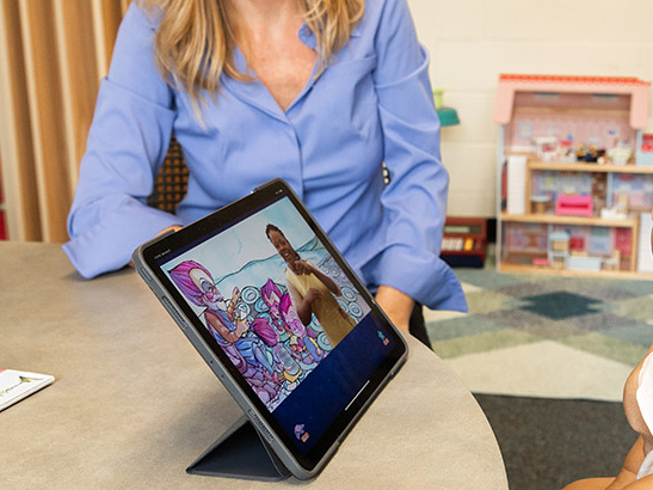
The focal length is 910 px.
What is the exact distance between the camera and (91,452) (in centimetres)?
93

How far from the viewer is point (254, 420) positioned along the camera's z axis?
0.83m

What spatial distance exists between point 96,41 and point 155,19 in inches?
61.8

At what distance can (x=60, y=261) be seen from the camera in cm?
156

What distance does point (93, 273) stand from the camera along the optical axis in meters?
1.44

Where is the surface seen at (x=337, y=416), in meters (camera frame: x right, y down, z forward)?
(0.01, 0.17, 0.94)

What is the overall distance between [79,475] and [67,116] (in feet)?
8.02

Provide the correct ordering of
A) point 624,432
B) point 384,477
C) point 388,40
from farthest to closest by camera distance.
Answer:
1. point 624,432
2. point 388,40
3. point 384,477

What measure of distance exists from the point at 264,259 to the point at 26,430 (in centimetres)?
29

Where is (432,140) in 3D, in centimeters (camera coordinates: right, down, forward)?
(20, -20, 170)

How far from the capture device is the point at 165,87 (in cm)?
164

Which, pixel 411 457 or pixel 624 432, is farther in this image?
pixel 624 432

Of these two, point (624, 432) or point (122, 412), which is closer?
point (122, 412)

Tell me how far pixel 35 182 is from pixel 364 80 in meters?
1.95

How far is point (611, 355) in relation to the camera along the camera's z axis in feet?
9.17

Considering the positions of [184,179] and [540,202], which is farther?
[540,202]

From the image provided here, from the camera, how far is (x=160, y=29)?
1.63 metres

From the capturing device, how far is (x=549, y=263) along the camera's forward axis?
3726 millimetres

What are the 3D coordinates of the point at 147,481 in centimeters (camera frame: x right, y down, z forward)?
(-16, 21, 87)

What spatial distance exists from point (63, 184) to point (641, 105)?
7.09ft

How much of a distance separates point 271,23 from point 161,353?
0.79 metres

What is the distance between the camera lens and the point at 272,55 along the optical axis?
5.52ft

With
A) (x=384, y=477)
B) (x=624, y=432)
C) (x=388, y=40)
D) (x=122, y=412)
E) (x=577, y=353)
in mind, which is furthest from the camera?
(x=577, y=353)
